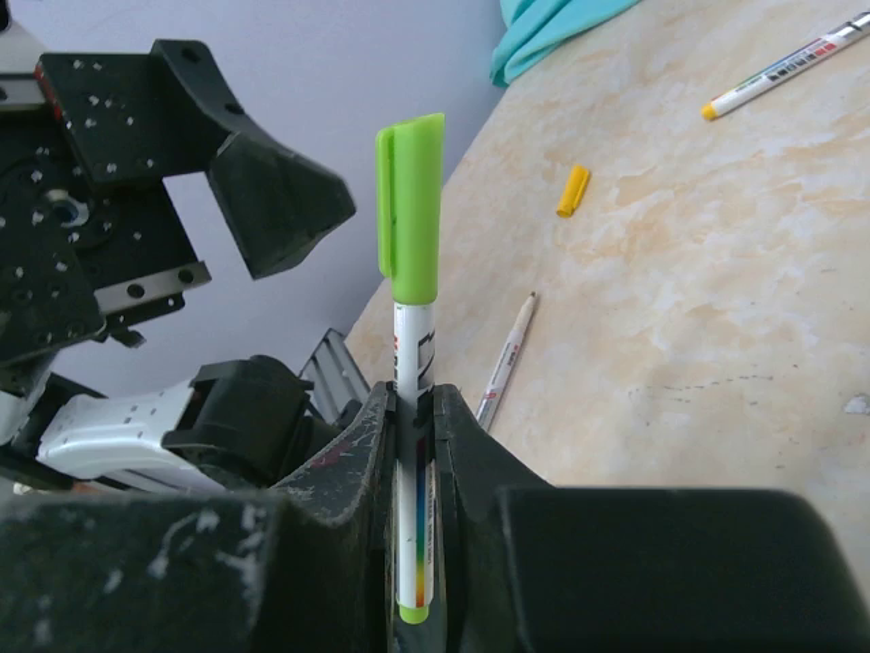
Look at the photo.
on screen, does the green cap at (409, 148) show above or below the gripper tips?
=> Above
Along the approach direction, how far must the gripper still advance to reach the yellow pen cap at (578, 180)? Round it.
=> About 10 inches
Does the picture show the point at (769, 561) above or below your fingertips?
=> Below
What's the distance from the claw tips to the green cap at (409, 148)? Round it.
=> About 3 inches
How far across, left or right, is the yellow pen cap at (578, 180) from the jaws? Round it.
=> 4 inches right
